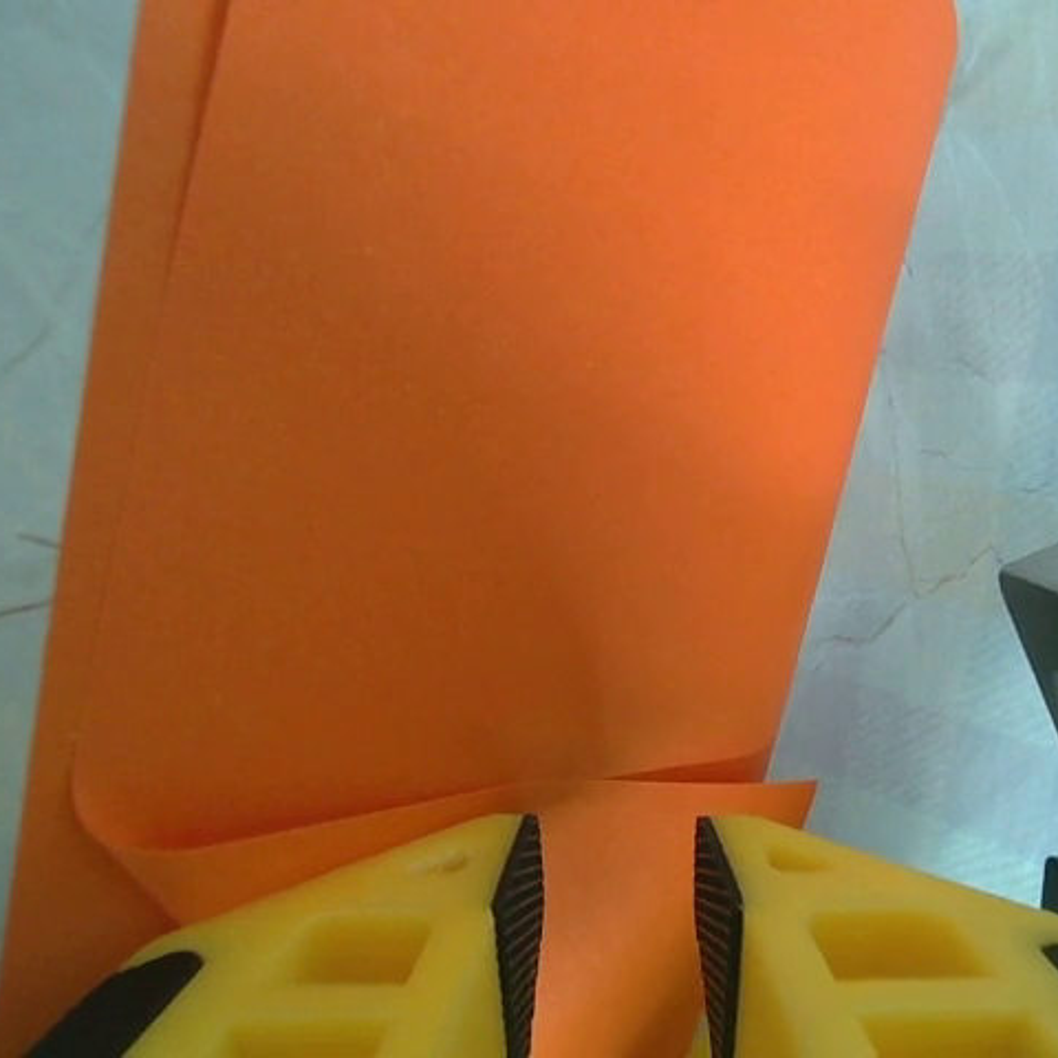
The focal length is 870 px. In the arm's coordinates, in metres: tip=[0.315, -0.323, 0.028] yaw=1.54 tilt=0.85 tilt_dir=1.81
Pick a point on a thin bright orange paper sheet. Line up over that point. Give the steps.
Thin bright orange paper sheet: at (492, 314)
Where the gripper would land: (565, 831)
Gap right in the image ≈ -0.008 m
Gap up in the image ≈ 0.057 m
Image right, in the arm's axes = (cos(yaw), sin(yaw)) = (cos(1.54), sin(1.54)) = (0.031, 1.000)
Image up, in the arm's axes = (-sin(yaw), cos(yaw)) = (-1.000, 0.031)
Move = gap right × image right + gap up × image up = -0.008 × (0.031, 1.000) + 0.057 × (-1.000, 0.031) = (-0.057, -0.006) m
Target = tip + move = (0.315, -0.323) + (-0.057, -0.006) = (0.258, -0.329) m
Distance to move = √((-0.057)² + (-0.006)²) = 0.057 m
Lined up to begin with (within 0.02 m)? 0.057 ≥ 0.02, so no
